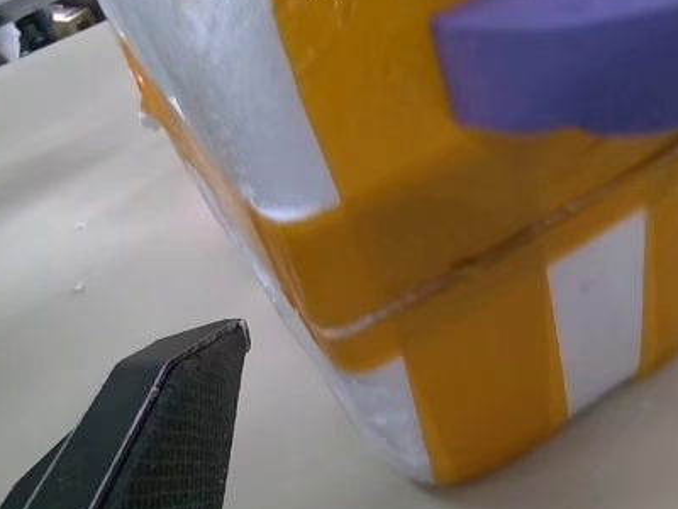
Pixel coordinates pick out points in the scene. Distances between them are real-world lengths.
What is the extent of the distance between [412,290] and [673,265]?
0.350 ft

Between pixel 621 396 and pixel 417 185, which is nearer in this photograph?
pixel 417 185

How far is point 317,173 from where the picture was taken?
5.29 inches

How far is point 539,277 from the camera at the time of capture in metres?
0.187

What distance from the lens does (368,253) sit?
150mm

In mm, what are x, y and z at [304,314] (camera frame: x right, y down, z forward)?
(-8, 15, 163)

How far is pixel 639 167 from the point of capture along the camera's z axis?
179mm

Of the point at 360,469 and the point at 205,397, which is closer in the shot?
the point at 205,397

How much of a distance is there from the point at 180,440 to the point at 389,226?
3.26 inches

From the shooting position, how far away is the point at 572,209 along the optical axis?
0.175 m

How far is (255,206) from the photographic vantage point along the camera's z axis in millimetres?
142

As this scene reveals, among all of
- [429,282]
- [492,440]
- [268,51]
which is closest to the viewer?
[268,51]

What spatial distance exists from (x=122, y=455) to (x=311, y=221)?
0.082 metres

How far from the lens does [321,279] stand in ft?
0.497

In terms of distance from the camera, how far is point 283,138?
130 millimetres

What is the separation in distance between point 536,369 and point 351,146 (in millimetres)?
117

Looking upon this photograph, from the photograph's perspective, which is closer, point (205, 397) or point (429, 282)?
point (205, 397)

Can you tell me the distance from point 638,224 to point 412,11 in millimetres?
110

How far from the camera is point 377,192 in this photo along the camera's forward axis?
13.9cm

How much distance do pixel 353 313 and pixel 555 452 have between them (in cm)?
12.7

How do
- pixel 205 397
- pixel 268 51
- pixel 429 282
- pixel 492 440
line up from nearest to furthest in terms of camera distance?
1. pixel 205 397
2. pixel 268 51
3. pixel 429 282
4. pixel 492 440

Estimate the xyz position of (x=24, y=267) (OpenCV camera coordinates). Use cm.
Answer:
(-20.5, 0.9, 44.7)

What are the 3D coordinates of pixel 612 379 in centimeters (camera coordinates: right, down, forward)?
(10.1, 4.6, 23.9)
